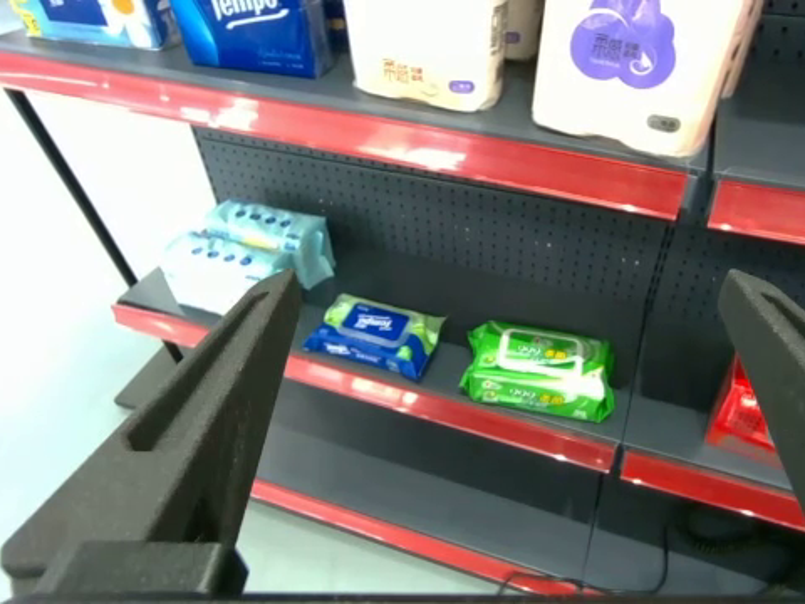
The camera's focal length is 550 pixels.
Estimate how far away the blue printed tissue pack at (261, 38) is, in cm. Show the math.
True size: about 15.2 cm
Edges: (183, 38), (327, 38)
Size in the image = 327 - 183 = 144 px
Distance from the camera = focal length * true size / size in the image = 550 * 15.2 / 144 = 58.1 cm
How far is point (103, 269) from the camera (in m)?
1.50
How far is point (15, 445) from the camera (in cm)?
110.6
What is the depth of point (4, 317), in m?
1.38
